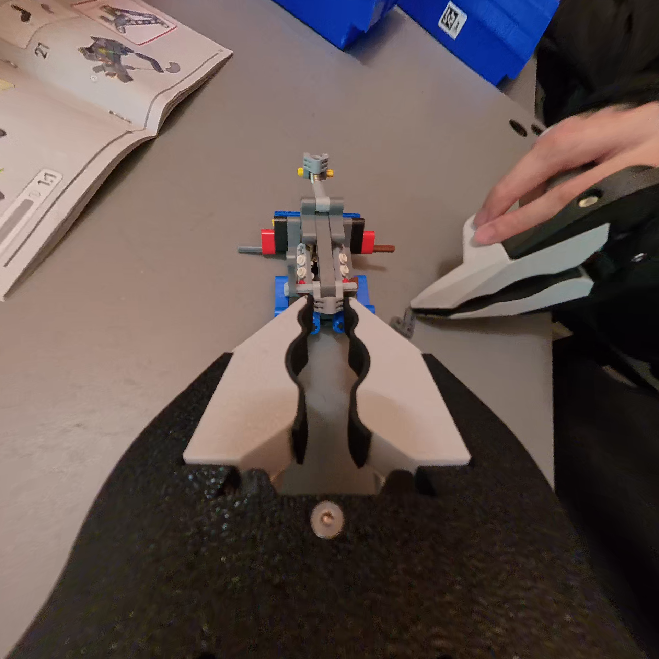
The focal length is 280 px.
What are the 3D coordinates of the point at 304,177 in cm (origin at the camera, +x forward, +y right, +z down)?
(17.5, -1.6, -9.6)

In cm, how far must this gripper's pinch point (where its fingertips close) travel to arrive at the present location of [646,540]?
23.5

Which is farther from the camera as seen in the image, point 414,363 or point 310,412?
point 310,412

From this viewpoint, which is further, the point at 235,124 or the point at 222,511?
the point at 235,124

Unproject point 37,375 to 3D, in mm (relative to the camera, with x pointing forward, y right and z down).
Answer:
(120, -127, 20)

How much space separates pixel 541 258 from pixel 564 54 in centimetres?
92.5

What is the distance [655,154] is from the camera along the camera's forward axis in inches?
5.11

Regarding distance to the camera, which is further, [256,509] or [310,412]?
[310,412]

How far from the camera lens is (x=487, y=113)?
397 mm

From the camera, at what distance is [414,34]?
1.350 feet

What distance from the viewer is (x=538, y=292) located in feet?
0.556

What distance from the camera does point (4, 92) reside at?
0.150 meters

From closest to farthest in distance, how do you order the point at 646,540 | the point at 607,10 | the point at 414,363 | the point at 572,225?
the point at 414,363 → the point at 572,225 → the point at 646,540 → the point at 607,10

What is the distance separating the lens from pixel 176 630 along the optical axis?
0.126 feet

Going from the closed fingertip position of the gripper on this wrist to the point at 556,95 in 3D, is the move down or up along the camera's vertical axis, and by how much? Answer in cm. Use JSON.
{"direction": "up", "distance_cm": 63.5}

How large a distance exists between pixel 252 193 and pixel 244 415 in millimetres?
175

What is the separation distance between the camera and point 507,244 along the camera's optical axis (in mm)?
149

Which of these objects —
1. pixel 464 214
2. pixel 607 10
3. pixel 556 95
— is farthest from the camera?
pixel 556 95

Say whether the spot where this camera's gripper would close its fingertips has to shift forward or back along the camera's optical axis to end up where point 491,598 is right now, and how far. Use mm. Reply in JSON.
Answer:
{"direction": "back", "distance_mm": 111}

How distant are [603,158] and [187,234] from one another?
0.232 m

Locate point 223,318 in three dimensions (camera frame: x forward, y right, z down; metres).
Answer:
(0.157, -0.060, -0.007)

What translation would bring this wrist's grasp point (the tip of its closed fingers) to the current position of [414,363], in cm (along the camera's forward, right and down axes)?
(-6.1, 2.8, 2.6)

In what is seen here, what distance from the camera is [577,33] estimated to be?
0.629 m

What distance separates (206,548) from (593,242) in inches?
7.64

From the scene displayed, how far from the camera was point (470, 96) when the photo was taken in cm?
39.8

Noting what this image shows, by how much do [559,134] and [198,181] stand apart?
0.699 ft

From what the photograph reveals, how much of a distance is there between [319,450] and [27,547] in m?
0.116
